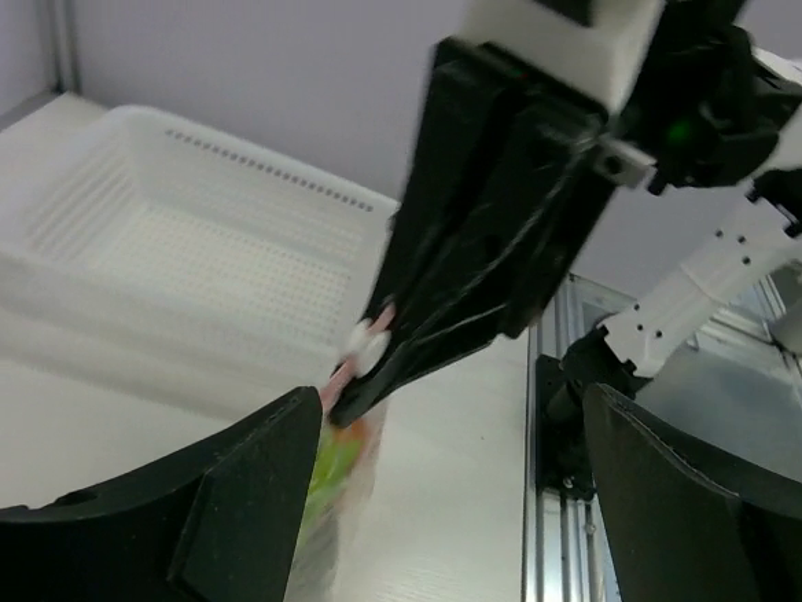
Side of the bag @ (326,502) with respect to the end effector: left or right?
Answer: Left
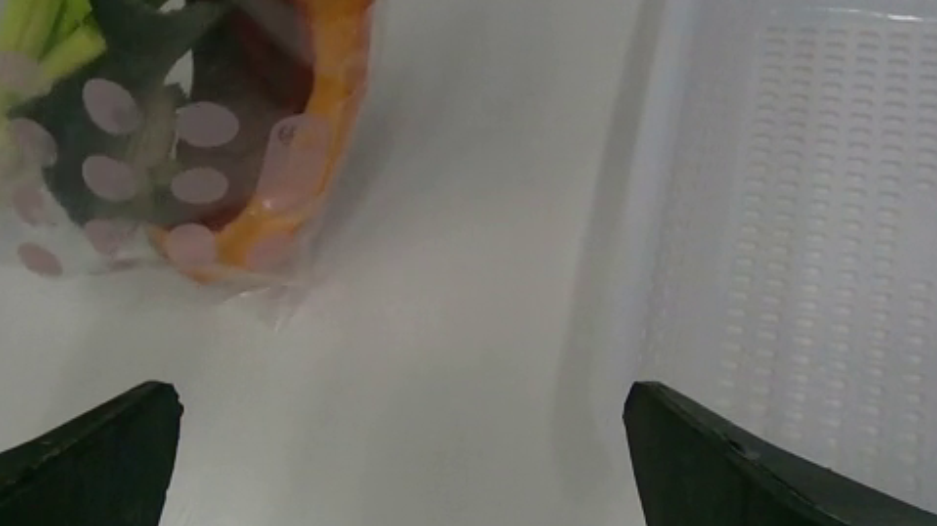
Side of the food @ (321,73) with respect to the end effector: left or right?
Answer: Left
